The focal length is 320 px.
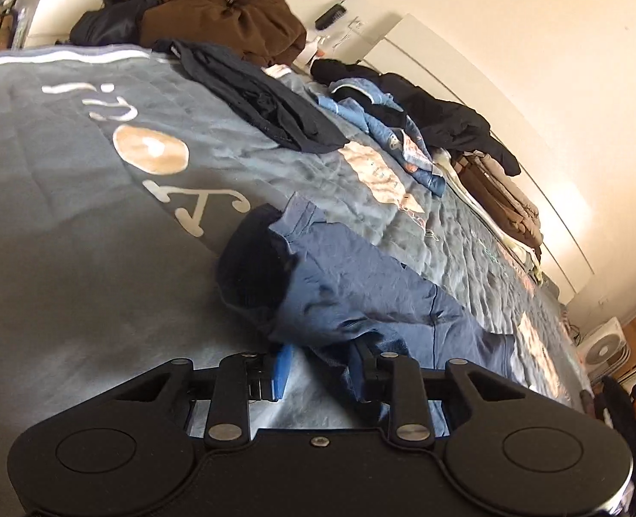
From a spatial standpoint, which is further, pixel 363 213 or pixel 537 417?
pixel 363 213

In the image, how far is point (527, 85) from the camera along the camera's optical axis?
1158mm

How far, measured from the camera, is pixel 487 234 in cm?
96.3

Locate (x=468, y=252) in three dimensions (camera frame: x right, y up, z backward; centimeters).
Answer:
(31.6, 1.3, -62.2)

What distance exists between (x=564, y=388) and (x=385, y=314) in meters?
0.70

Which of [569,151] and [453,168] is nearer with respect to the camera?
[453,168]

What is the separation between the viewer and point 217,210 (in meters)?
0.21

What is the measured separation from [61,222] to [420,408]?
0.17 m

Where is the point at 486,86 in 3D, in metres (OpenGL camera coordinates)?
(0.797, 0.822, -1.210)

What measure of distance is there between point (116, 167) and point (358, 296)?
0.18m

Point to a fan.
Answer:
[602,348]

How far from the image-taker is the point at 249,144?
0.982ft

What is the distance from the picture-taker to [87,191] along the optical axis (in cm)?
14.6

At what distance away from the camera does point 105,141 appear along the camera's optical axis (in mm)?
176

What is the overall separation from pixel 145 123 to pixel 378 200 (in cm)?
31.8

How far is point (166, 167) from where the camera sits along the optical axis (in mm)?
201

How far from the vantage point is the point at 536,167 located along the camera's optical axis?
1260 mm

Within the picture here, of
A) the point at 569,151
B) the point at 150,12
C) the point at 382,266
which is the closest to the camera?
the point at 382,266
